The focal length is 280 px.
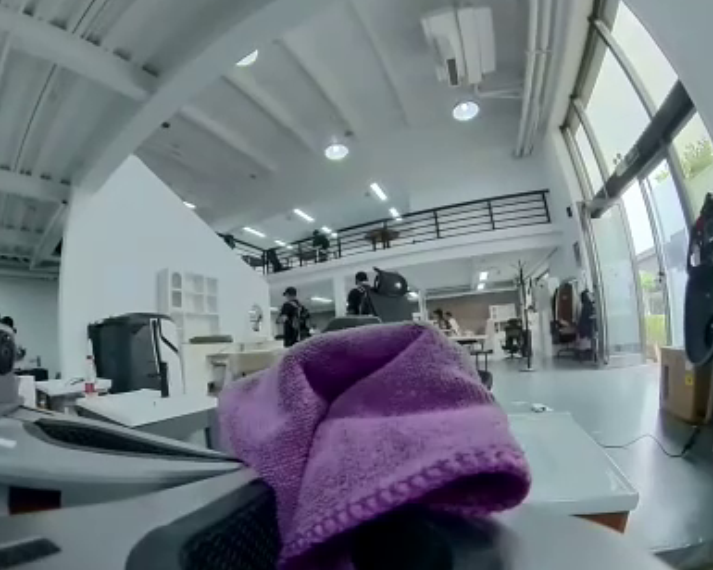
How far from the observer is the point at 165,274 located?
3.383 meters

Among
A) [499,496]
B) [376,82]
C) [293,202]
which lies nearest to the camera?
[499,496]

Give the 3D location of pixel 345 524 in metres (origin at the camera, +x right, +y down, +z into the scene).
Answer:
(-0.001, 0.058, 0.053)

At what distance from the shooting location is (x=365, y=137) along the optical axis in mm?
6044

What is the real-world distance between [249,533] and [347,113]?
614.3 cm

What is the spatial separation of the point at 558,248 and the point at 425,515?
20.986 ft

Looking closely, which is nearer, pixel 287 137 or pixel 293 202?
pixel 287 137

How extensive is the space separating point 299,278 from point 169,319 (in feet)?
14.822

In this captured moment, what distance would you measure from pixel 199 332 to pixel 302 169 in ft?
14.754

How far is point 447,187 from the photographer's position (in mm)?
6016

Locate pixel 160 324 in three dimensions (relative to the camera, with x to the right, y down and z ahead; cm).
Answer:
(-188.4, 33.7, 228.7)

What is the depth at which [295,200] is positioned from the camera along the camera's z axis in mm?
6782

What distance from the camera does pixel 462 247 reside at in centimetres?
586.5

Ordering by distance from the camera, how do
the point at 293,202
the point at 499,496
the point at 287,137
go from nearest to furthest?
the point at 499,496, the point at 287,137, the point at 293,202

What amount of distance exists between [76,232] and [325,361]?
11.422 ft

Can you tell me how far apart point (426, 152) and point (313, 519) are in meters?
6.808

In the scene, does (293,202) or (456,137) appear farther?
(293,202)

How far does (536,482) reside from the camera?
0.355 m

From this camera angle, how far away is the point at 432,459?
6.1cm

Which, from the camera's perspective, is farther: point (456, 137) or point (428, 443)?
point (456, 137)

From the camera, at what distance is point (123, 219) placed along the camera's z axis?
280.6 cm

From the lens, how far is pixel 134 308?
9.199 ft

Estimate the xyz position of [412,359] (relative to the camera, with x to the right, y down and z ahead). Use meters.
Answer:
(0.020, 0.026, 0.094)
